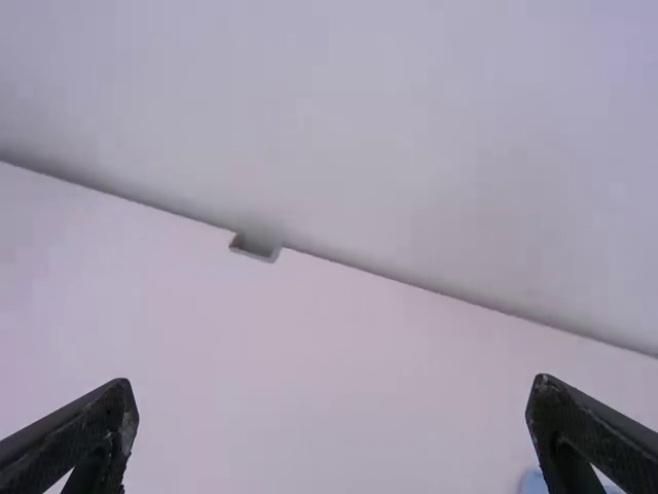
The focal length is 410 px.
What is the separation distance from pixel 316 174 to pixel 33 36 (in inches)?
13.37

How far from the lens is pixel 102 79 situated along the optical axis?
45.0cm

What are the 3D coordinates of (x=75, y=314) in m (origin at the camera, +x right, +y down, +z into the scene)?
(-0.284, 0.070, 0.446)

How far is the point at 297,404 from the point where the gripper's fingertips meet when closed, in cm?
34.0

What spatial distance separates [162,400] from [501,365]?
0.369 metres

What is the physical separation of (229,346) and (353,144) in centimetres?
25.4

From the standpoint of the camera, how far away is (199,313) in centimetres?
46.4

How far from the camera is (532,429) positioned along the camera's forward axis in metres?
0.094

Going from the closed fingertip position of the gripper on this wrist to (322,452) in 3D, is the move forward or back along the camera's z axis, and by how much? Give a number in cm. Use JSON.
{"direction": "forward", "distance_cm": 28.9}

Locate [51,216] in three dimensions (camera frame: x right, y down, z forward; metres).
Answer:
(-0.369, -0.046, 0.529)

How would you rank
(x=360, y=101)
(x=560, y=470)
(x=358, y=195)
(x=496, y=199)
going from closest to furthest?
1. (x=560, y=470)
2. (x=360, y=101)
3. (x=496, y=199)
4. (x=358, y=195)

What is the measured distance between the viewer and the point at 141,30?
39.0 centimetres

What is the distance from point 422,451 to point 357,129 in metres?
0.325

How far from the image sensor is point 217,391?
41.0 centimetres

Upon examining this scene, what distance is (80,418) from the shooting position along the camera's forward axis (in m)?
0.075

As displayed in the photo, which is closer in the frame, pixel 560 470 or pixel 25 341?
pixel 560 470

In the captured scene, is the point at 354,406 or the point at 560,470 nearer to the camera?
the point at 560,470

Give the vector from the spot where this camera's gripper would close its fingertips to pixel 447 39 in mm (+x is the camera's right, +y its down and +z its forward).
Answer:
(93, -204, 225)

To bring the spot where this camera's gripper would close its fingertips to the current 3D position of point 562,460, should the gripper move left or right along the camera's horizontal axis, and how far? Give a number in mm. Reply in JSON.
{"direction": "right", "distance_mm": 47}

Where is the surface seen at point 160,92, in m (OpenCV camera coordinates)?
(-0.186, -0.175, 0.439)

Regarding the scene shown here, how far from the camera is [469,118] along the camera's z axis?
36.1cm

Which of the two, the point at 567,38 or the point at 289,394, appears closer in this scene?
the point at 567,38

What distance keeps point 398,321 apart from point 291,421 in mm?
170

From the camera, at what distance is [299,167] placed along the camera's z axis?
1.508 ft

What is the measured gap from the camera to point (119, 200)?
1.841 ft

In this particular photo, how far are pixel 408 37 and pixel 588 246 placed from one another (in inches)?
11.28

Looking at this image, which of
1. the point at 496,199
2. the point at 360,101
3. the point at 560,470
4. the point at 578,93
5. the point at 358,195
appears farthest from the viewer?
the point at 358,195
